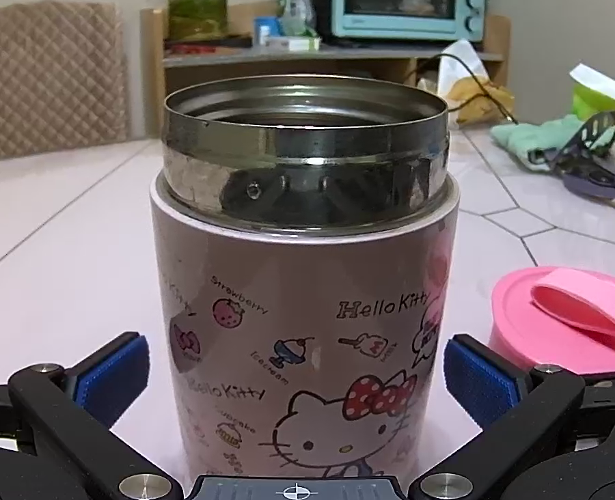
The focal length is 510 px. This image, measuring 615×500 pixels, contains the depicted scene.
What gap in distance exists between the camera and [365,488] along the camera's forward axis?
63 millimetres

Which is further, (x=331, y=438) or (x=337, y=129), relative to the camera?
(x=331, y=438)

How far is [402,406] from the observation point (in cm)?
13.5

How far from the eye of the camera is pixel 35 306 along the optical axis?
261 mm

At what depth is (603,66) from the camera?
3.003ft

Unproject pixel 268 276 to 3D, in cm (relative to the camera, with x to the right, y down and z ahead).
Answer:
(-0.8, 0.6, 10.8)

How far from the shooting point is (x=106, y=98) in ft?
3.565

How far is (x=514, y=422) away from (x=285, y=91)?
0.346 ft

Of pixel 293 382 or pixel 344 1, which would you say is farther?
pixel 344 1

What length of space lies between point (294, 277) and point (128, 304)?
0.192 m

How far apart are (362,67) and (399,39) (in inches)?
4.66

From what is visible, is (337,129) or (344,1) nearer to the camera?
(337,129)

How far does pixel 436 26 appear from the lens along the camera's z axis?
117.1 centimetres

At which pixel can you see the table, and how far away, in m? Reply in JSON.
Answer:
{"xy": [34, 207], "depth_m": 0.388}

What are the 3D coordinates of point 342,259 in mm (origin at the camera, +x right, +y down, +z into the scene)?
(7, 2, 106)

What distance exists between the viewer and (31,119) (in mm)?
1021

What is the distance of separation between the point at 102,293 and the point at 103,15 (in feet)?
3.267

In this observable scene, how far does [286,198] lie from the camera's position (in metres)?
0.104
